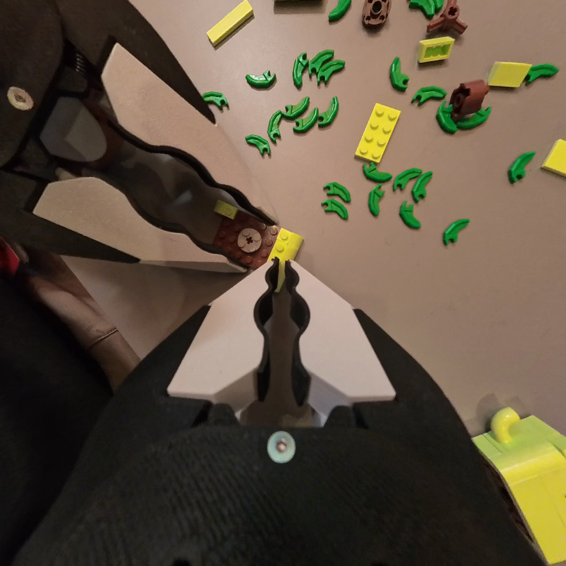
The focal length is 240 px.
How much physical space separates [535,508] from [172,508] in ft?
0.65

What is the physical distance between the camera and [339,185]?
153mm

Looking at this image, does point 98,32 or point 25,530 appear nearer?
point 98,32

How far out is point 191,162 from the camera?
0.12m

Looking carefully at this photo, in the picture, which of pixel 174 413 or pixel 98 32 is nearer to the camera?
pixel 174 413

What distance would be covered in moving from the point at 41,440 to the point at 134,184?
17.0 cm

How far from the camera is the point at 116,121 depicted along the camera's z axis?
93mm

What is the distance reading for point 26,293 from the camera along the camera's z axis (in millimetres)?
201

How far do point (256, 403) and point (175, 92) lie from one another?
0.604 feet

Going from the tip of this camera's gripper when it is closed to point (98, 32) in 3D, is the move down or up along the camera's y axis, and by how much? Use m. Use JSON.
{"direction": "up", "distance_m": 0.072}

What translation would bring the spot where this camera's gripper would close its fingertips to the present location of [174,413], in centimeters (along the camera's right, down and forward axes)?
(-2.7, 4.7, -9.3)

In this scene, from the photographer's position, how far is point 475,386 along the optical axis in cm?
15.5

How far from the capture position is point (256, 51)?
0.507ft

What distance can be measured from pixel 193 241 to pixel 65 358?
0.15 m

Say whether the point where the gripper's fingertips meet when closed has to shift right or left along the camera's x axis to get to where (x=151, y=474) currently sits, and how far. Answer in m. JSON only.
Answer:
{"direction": "left", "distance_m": 0.025}

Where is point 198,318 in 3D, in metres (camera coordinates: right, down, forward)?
(-0.032, 0.013, 0.089)

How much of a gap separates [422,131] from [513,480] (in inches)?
8.15

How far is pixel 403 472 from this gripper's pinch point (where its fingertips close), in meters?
0.12

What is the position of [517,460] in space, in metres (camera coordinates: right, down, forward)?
(0.131, 0.099, 0.133)

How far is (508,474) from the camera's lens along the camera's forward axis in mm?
131

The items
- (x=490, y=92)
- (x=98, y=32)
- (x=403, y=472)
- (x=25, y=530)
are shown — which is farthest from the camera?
(x=490, y=92)

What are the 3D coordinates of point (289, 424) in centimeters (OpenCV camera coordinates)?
(0.5, 10.2, 17.1)

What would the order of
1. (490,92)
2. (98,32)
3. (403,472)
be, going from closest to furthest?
(403,472)
(98,32)
(490,92)

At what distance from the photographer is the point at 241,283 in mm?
109

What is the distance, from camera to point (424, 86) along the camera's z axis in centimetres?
14.5

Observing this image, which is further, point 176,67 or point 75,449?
point 75,449

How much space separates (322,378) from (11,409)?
190mm
